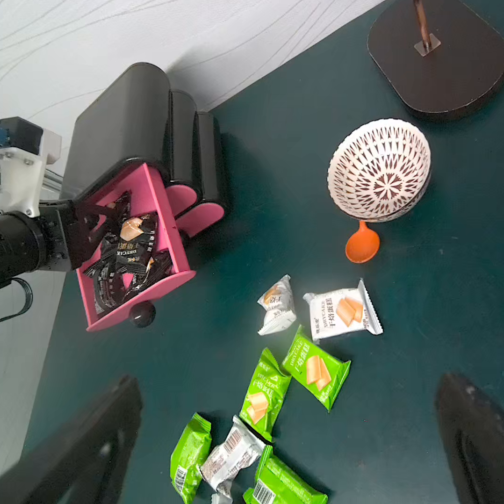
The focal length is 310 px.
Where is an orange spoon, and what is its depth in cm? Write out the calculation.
Pixel: (363, 242)
Opposite edges: (352, 261), (372, 230)
Size in the image = sqrt((372 - 352)**2 + (261 - 230)**2) = 37 px
Physical size ~ 4.2 cm
Distance from the camera = focal length * physical size / size in the image = 310 * 4.2 / 37 = 35.2 cm
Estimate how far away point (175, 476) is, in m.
0.379
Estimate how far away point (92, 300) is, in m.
0.425
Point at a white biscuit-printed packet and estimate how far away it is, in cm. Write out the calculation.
Pixel: (342, 311)
Opposite edges: (310, 322), (373, 305)
Size in the image = sqrt((373 - 310)**2 + (322 - 305)**2) = 65 px
Physical size ~ 7.5 cm
Distance from the camera = focal length * physical size / size in the image = 310 * 7.5 / 65 = 35.8 cm
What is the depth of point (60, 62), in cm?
55.8
